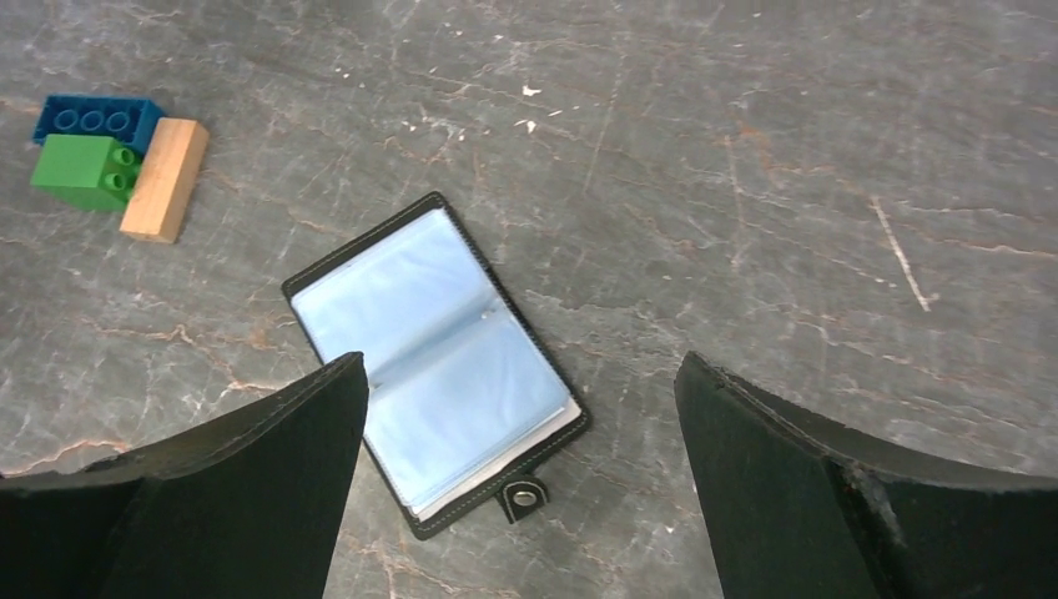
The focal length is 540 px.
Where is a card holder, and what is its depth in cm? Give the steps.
Pixel: (475, 406)
Endpoints: (365, 235), (525, 514)
Size in the image = √((525 - 365)² + (514 - 235)²) = 322 px
True size ≈ 17.3 cm
Depth = focal length · true size / size in the image = 540 · 17.3 / 322 = 29.0 cm
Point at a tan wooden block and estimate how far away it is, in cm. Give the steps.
Pixel: (166, 177)
Endpoints: (146, 240), (186, 120)
Size in the image = √((186 - 146)² + (240 - 120)²) = 126 px
True size ≈ 7.7 cm
Depth = focal length · true size / size in the image = 540 · 7.7 / 126 = 33.0 cm
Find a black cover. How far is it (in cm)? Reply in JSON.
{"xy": [428, 527], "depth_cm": 26.1}
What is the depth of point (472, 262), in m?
0.294
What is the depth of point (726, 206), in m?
0.306
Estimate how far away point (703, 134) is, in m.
0.320
